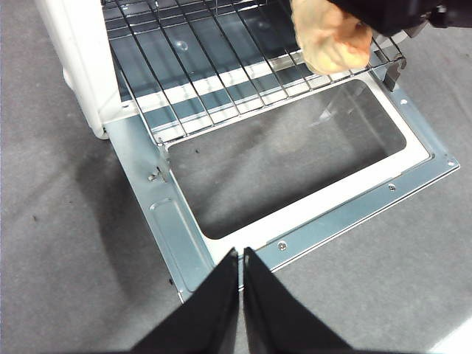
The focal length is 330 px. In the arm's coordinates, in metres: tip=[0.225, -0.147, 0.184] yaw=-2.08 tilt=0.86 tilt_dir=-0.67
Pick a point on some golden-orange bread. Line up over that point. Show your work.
Golden-orange bread: pixel (333, 40)
Going straight down, the gripper lands at: (207, 302)
Error right in the image: about 0.072 m
Error up in the image: about 0.160 m
Image right, in the arm's axes = (cos(yaw), sin(yaw)) = (cos(-2.08), sin(-2.08)) = (-0.487, -0.873)
Image up, in the arm's axes = (-sin(yaw), cos(yaw)) = (0.873, -0.487)
Move = error right * image right + error up * image up = 0.072 * (-0.487, -0.873) + 0.160 * (0.873, -0.487) = (0.105, -0.141) m
Target = tip + move = (0.225, -0.147) + (0.105, -0.141) = (0.330, -0.288) m
Length of the move = sqrt(0.105^2 + (-0.141)^2) = 0.176 m
Lined up already (within 0.02 m)? 0.176 >= 0.02, so no
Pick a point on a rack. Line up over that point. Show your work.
Rack: pixel (200, 64)
Going straight down, the gripper lands at: (207, 302)
Error right in the image: about -0.018 m
Error up in the image: about 0.218 m
Image right, in the arm's axes = (cos(yaw), sin(yaw)) = (cos(-2.08), sin(-2.08)) = (-0.487, -0.873)
Image up, in the arm's axes = (-sin(yaw), cos(yaw)) = (0.873, -0.487)
Move = error right * image right + error up * image up = -0.018 * (-0.487, -0.873) + 0.218 * (0.873, -0.487) = (0.199, -0.090) m
Target = tip + move = (0.225, -0.147) + (0.199, -0.090) = (0.424, -0.237) m
Length of the move = sqrt(0.199^2 + (-0.090)^2) = 0.218 m
Lined up already (within 0.02 m)? 0.218 >= 0.02, so no
